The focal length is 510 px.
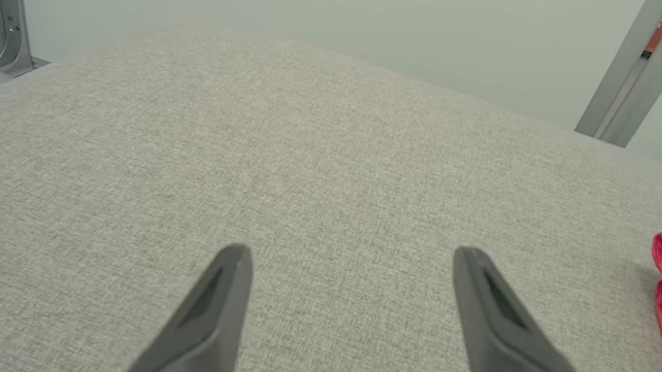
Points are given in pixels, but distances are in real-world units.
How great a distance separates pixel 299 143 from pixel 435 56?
1.696ft

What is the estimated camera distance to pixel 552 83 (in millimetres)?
750

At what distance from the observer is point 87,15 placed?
917 mm

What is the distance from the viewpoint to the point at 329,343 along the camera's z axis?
0.20 meters

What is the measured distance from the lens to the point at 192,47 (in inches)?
17.25

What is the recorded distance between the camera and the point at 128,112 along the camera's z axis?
32.5 cm

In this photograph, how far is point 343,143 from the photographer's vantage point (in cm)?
33.3

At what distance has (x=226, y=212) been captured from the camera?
25.8 cm

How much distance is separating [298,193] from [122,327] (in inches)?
4.68

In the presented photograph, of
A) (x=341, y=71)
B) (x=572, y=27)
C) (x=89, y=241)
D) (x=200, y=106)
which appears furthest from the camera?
(x=572, y=27)

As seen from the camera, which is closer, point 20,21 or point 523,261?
point 523,261

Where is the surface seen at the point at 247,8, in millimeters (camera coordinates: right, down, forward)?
(-130, -279, 829)

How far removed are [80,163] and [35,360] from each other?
12.3 cm

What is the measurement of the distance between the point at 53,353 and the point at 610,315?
0.829 ft

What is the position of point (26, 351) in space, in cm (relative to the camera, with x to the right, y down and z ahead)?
(-11.3, 6.2, 18.1)

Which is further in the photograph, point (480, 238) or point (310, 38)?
point (310, 38)

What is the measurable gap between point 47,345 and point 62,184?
0.10 metres

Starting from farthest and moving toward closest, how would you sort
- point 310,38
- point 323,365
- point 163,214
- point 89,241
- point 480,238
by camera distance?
1. point 310,38
2. point 480,238
3. point 163,214
4. point 89,241
5. point 323,365

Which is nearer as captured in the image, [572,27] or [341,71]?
[341,71]

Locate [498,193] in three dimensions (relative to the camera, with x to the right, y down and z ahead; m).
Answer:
(0.106, 0.005, 0.318)

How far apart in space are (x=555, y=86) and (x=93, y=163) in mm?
674

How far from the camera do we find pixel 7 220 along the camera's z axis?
231 mm

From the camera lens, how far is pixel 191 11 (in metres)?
0.86
